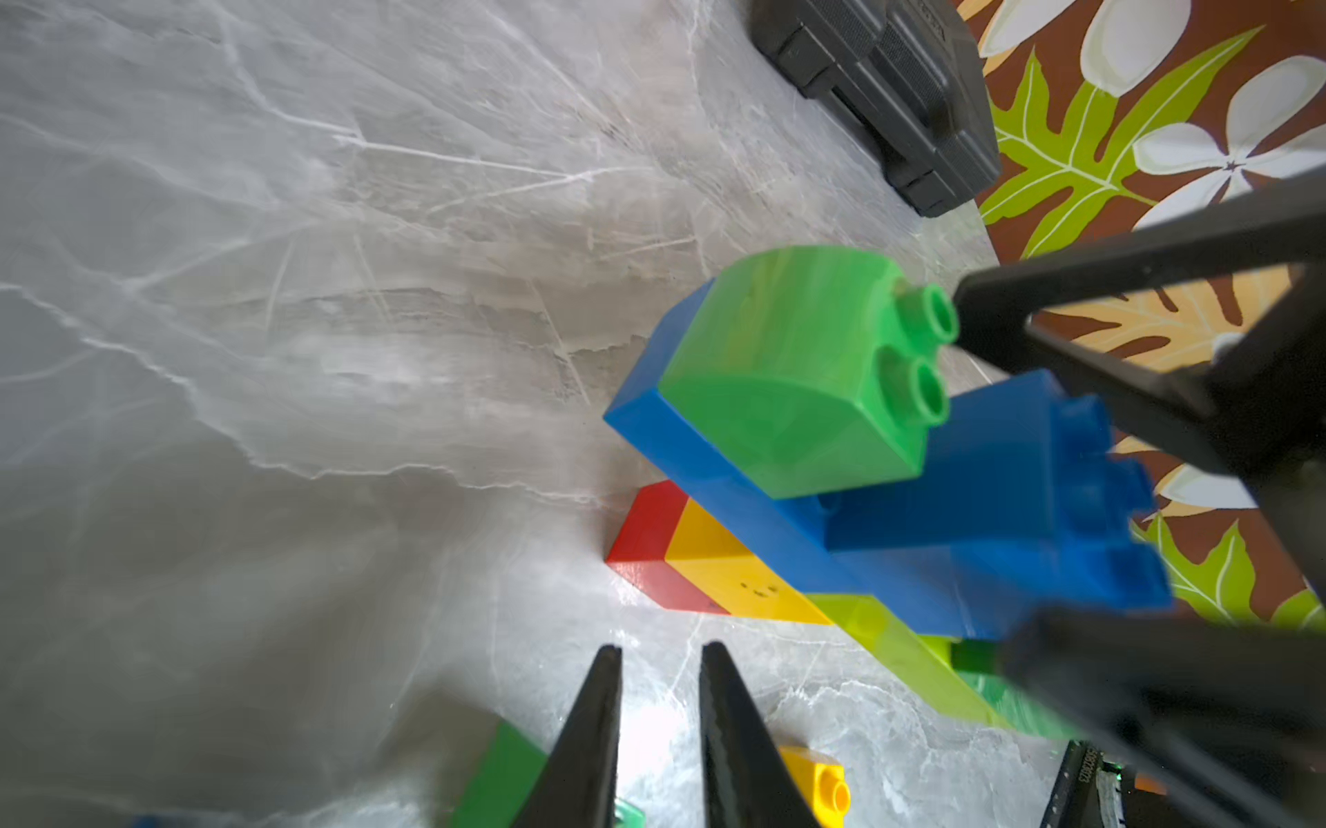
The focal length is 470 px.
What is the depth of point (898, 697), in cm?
24.2
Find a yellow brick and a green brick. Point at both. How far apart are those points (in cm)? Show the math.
Yellow brick: at (706, 553), depth ≈ 13.2 cm
Green brick: at (803, 377), depth ≈ 6.4 cm
Offset in the image plane ≈ 4.3 cm
Depth offset = 13.2 - 6.4 = 6.8 cm
Total distance = sqrt(offset in the image plane^2 + depth offset^2) = sqrt(4.3^2 + 6.8^2) = 8.0 cm
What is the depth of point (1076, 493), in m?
0.067
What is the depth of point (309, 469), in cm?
12.7
